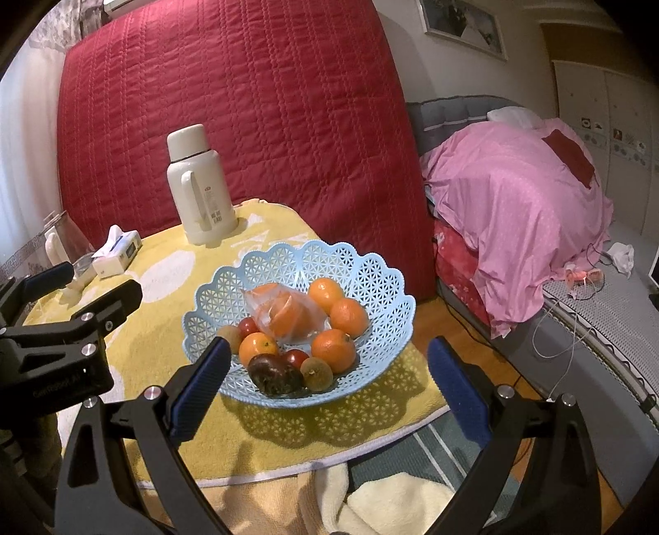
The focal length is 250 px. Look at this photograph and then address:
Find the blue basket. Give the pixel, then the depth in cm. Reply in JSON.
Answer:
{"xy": [231, 283], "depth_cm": 27.9}

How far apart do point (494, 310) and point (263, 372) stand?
946 millimetres

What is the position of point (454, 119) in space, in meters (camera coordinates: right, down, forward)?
(0.803, -0.939, 1.238)

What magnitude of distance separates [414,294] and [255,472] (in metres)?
1.24

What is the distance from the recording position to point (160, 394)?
62 mm

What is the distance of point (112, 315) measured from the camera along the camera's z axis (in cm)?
9.1

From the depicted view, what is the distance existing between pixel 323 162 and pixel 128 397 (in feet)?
3.32

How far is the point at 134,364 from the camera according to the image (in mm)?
234

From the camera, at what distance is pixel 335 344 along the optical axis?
0.20 metres

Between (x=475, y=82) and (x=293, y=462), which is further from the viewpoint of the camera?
(x=475, y=82)

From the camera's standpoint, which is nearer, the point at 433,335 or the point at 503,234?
the point at 503,234

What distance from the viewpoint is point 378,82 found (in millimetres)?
938

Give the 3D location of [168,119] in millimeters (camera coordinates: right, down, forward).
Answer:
(-655, -621, 758)

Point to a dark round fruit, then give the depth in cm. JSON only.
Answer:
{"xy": [273, 375], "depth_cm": 16.8}

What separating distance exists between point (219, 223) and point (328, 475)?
0.48 meters

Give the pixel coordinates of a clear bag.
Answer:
(284, 315)

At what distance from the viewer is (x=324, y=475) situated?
136 mm

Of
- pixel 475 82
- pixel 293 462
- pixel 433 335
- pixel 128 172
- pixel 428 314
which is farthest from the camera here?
pixel 475 82

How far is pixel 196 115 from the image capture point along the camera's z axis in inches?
31.31

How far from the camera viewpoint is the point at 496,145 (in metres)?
0.91
